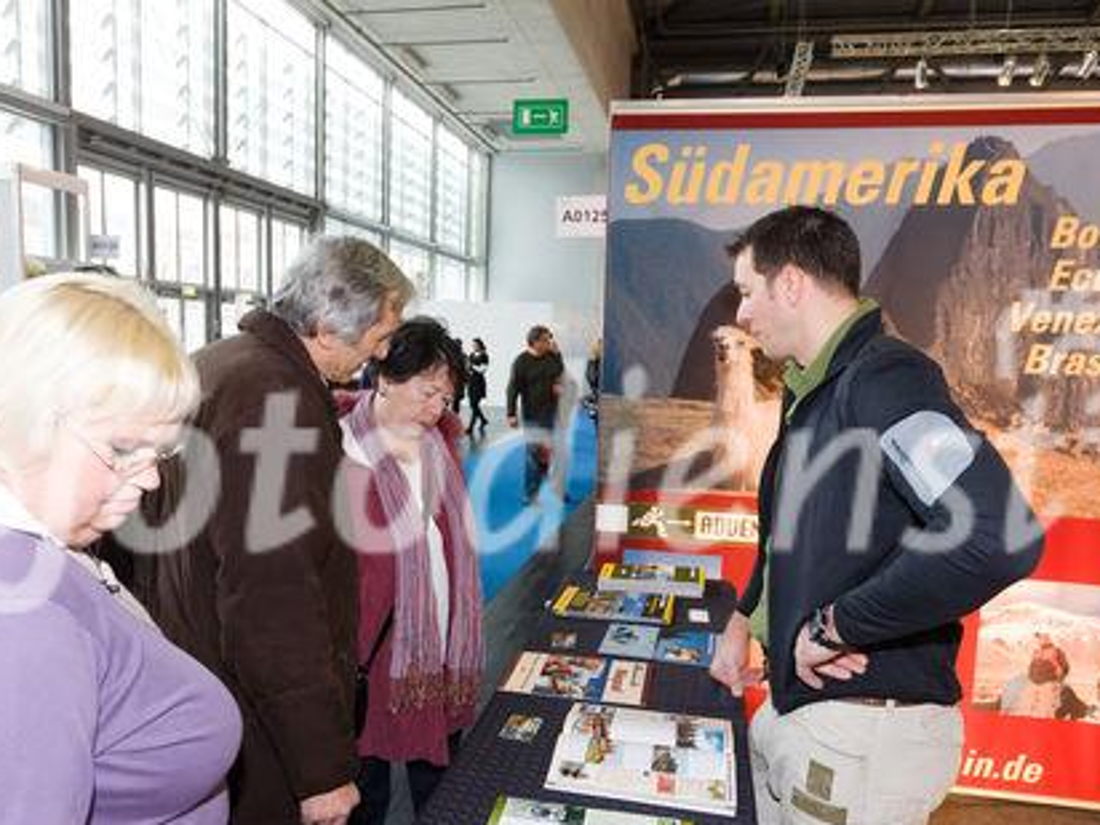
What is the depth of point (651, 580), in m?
2.375
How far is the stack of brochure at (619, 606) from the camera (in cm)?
214.1
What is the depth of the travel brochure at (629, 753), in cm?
135.4
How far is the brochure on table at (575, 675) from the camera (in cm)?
167.6
